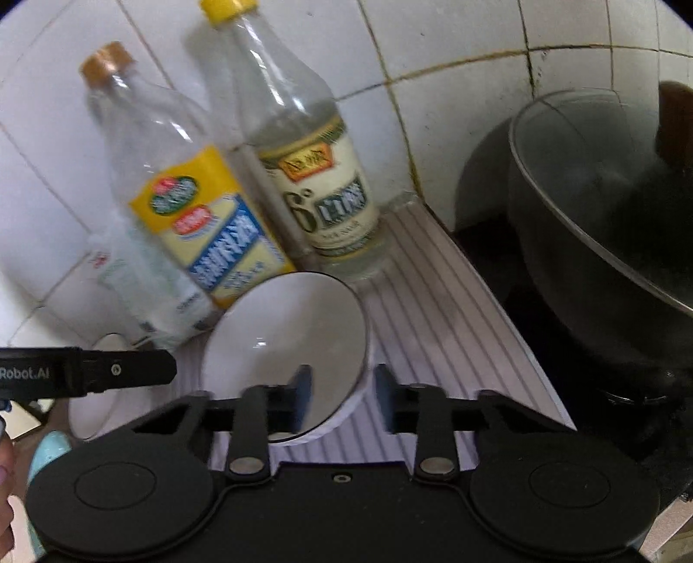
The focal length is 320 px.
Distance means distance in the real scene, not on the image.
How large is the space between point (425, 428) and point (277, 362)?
0.487 ft

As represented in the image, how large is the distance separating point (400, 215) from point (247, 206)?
0.507 ft

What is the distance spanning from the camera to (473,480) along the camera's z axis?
0.162ft

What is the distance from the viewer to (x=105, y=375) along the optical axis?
11.8 centimetres

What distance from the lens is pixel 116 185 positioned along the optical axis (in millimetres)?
213

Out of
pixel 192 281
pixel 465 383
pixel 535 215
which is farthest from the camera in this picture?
pixel 192 281

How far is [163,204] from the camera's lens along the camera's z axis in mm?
178

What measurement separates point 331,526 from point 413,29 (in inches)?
11.28

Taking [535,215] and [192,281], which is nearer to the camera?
[535,215]

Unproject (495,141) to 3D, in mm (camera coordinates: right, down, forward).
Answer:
(156, -158, 268)

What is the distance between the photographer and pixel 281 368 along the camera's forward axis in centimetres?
19.9

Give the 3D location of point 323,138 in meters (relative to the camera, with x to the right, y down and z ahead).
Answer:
(-0.010, -0.097, 0.177)

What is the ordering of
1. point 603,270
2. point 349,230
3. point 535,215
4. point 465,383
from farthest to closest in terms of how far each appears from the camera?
point 349,230 → point 465,383 → point 535,215 → point 603,270

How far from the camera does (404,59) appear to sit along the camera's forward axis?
198 mm

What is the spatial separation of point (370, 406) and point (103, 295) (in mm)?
308

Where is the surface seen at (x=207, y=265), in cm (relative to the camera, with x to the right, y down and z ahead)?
(-9.8, -2.5, 22.2)

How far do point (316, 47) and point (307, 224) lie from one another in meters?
0.137

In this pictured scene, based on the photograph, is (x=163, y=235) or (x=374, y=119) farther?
(x=374, y=119)

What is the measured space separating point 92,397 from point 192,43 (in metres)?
0.354

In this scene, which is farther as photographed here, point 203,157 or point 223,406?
point 203,157

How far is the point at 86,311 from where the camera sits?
29.6 centimetres

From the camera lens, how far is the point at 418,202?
299 mm

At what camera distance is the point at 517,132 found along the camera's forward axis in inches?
6.72
